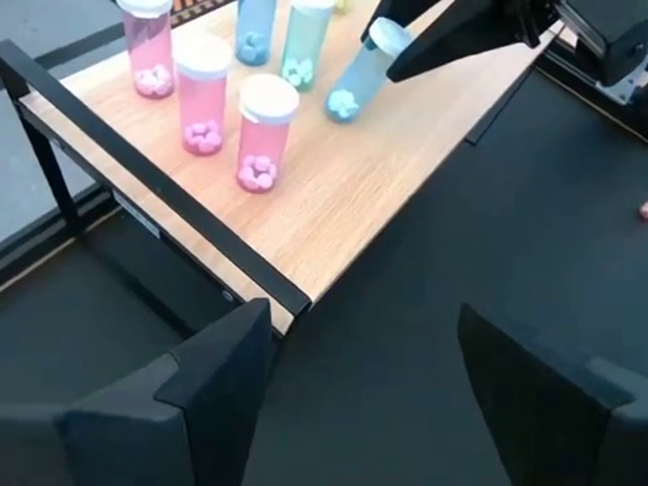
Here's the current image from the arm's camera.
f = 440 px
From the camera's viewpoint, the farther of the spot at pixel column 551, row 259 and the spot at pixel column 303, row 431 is the spot at pixel column 551, row 259.
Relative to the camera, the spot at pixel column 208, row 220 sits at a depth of 19 cm.
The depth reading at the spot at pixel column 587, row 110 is 63 cm.
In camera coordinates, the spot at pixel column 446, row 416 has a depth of 35 cm.
